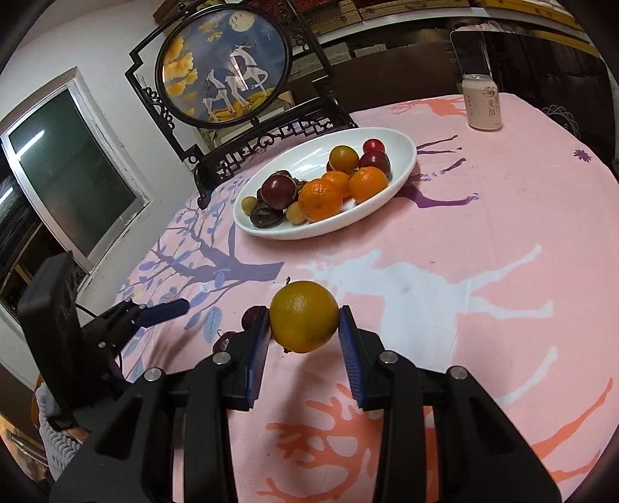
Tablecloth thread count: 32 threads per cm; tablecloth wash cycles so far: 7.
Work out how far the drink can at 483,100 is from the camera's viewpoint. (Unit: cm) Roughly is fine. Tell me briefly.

The drink can at 483,100 sits about 23 cm away.

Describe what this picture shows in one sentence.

A black gripper holds a round yellow-orange fruit above a pink patterned tablecloth, with a white dish of assorted fruit, a can and a decorative round panel in a dark frame behind it.

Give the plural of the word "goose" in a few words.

The plural is "geese".

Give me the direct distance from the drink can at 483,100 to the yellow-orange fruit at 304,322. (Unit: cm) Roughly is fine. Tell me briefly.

About 39 cm, straight-line.

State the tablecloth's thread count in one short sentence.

The tablecloth's thread count is 32 threads per cm.

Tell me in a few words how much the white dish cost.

Can't tell from the photo.

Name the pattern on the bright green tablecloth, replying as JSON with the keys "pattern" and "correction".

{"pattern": "branches, leaves and animal-like shapes", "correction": "The tablecloth is pink, not bright green."}

